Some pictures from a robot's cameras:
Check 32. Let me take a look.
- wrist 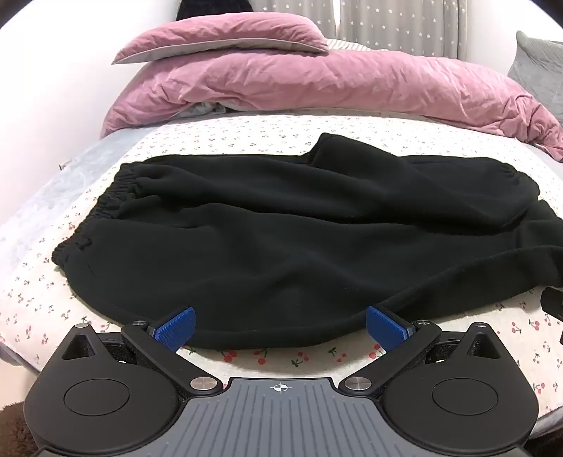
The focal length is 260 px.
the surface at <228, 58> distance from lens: 57cm
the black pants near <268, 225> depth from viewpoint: 27cm
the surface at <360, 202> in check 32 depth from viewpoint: 28cm
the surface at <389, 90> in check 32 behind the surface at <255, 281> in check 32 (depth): 35cm
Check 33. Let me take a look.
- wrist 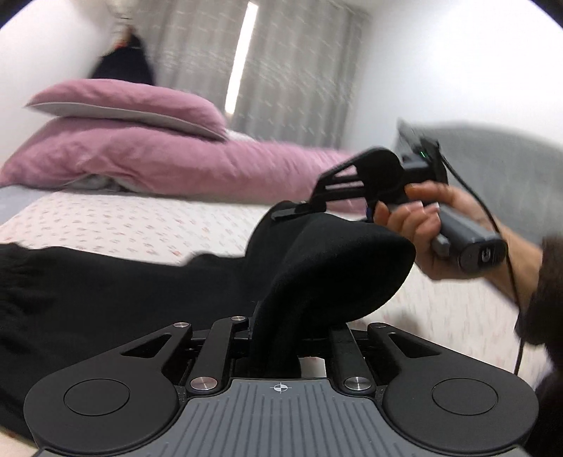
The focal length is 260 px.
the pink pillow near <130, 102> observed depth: 55cm
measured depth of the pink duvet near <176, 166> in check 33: 60cm
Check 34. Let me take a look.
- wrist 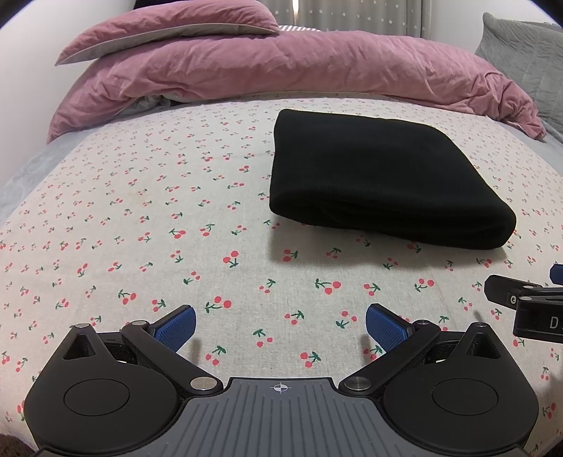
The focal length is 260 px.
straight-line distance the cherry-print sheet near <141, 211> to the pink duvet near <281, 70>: 46cm
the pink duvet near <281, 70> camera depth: 51cm
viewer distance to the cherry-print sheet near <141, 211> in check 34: 25cm
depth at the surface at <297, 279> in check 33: 9cm
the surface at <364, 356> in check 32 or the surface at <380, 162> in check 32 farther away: the surface at <380, 162> in check 32
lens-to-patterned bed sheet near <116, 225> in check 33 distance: 40cm
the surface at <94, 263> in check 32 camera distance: 25cm
